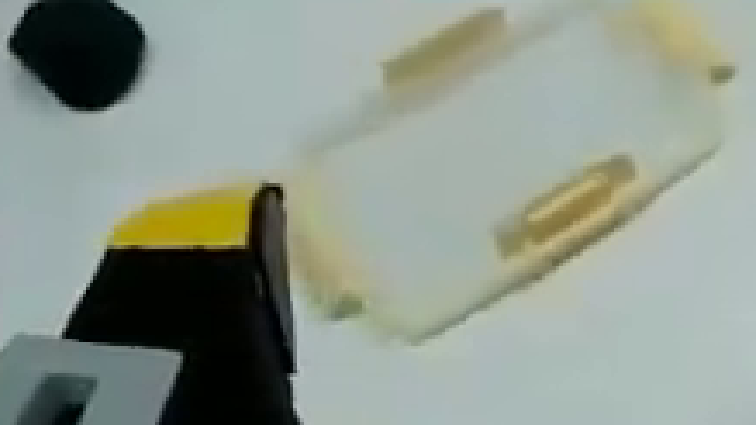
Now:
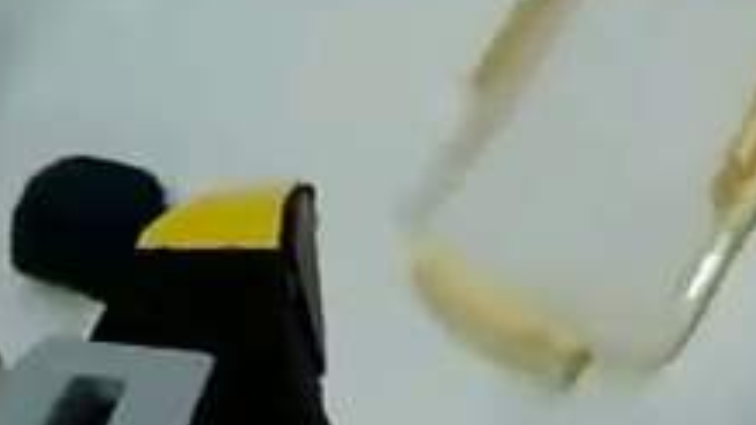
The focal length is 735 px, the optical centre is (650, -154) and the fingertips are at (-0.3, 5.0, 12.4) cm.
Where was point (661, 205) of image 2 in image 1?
[464, 228]
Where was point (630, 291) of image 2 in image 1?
[420, 280]
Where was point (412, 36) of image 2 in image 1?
[379, 17]
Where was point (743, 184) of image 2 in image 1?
[531, 243]
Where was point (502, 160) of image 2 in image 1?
[389, 142]
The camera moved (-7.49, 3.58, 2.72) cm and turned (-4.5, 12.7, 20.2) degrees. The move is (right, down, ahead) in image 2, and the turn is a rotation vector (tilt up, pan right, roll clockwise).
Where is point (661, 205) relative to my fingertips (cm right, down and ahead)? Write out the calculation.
Match in image 1: (464, 228)
Lens distortion: large, but it mostly cancels out here
Without the rotation = (464, 228) rotated by (4.5, -12.7, -20.2) degrees = (435, 248)
Disparity in x = 435 - 661 = -226 px
Pixels from centre = 435 - 650 = -215 px
Depth = (focal length * move right - pixels from centre * move ahead) / disparity = (735 * (-7.49) - (-215) * 2.72) / (-226) = (-5505.15 - (-584.8)) / (-226) = -4920.35 / (-226) = 21.8 cm
Right of the camera: about 0.4 cm
Down from the camera: about 11.6 cm
Offset = (right, down, depth) - fingertips = (0.4, 11.6, 21.8) - (-0.3, 5.0, 12.4) = (0.7, 6.6, 9.4) cm
Between the fingers? no
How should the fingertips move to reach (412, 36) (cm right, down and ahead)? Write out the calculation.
Match in image 1: (379, 17)
Lens distortion: large, but it mostly cancels out here
Without the rotation = (379, 17) rotated by (4.5, -12.7, -20.2) degrees = (262, 92)
Disparity in x = 262 - 412 = -150 px
Pixels from centre = 262 - 650 = -388 px
Depth = (focal length * move right - pixels from centre * move ahead) / disparity = (735 * (-7.49) - (-388) * 2.72) / (-150) = (-5505.15 - (-1055.36)) / (-150) = -4449.79 / (-150) = 29.7 cm
Right of the camera: about -10.2 cm
Down from the camera: about 8.2 cm
Offset = (right, down, depth) - fingertips = (-10.2, 8.2, 29.7) - (-0.3, 5.0, 12.4) = (-9.9, 3.2, 17.3) cm
Between the fingers? no
